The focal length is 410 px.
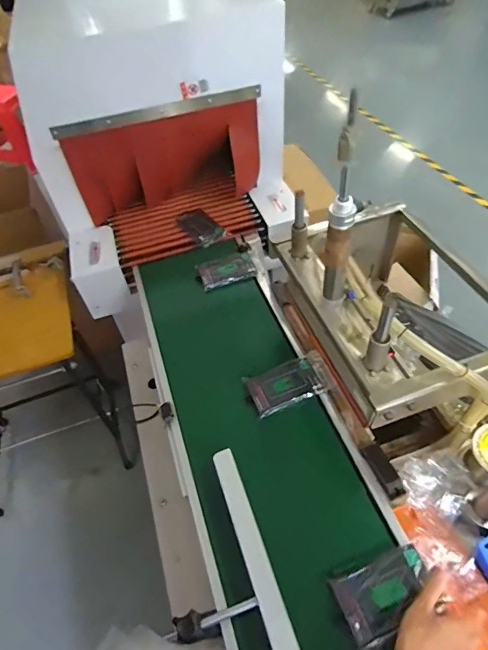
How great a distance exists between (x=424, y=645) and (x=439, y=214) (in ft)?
8.412

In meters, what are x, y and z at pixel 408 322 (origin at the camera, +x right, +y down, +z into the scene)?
(0.347, -0.005, 0.863)

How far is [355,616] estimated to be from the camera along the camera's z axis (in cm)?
54.0

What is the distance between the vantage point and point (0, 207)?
1.645 metres

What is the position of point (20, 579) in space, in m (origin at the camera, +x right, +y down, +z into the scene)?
(-0.789, 0.899, 1.438)

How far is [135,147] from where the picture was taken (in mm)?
1013

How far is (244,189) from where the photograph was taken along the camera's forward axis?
1175 millimetres

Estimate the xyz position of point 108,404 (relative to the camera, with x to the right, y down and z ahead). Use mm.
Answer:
(-509, 298, 1532)

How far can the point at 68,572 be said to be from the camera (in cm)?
148.4

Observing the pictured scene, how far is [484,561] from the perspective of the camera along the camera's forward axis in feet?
2.031

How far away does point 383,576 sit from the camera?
0.565 m

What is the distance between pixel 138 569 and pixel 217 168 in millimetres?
1436

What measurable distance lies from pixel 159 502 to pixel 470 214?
2.395 m

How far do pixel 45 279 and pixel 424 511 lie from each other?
1.045m

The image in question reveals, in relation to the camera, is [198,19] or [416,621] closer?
[416,621]

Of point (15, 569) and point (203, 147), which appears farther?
point (15, 569)

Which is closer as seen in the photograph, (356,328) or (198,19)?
(356,328)

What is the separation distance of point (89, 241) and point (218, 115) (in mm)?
481

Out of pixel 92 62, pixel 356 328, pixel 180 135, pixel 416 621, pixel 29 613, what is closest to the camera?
pixel 416 621

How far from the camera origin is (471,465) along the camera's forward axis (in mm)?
739

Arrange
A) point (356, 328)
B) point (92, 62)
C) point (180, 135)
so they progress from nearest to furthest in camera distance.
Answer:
point (356, 328) → point (92, 62) → point (180, 135)

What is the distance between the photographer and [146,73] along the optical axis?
3.270ft

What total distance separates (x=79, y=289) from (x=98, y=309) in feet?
0.292
